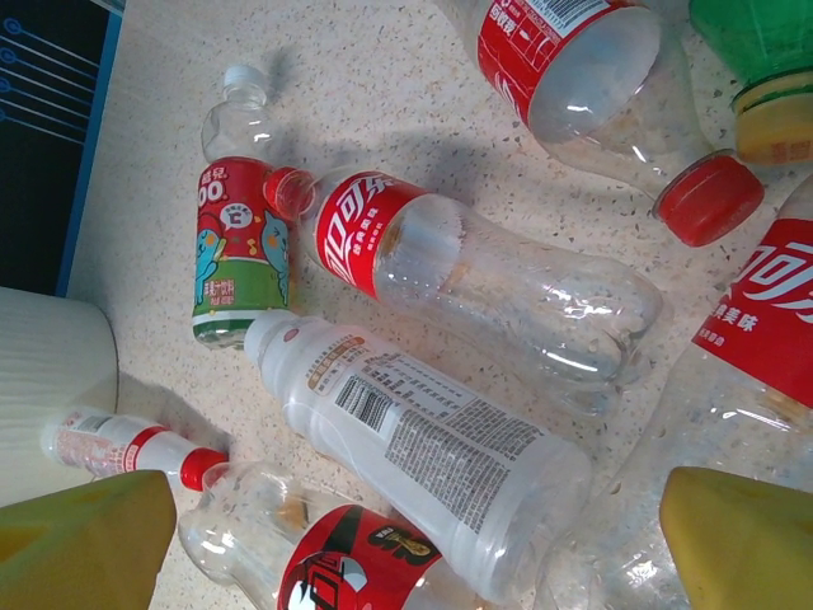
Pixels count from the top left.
Input: From the wrist camera's point of view, how high or low is the green bottle near column 760, row 37 relative to the gripper's aim? Answer in a sentence.
Output: The gripper's vertical error to the green bottle near column 760, row 37, expressed in its own frame, is 3.2 in up.
Input: The green bottle near column 760, row 37 is on the left or the right of the end effector? Answer in a sentence.
Output: To line up with the green bottle near column 760, row 37, the gripper must shift right.
Input: How far must the end effector move forward until its tips are level with the green bottle near column 760, row 37? Answer in a sentence.
Output: Looking down the gripper's axis, the fingertips are behind the green bottle near column 760, row 37 by 4.5 in.
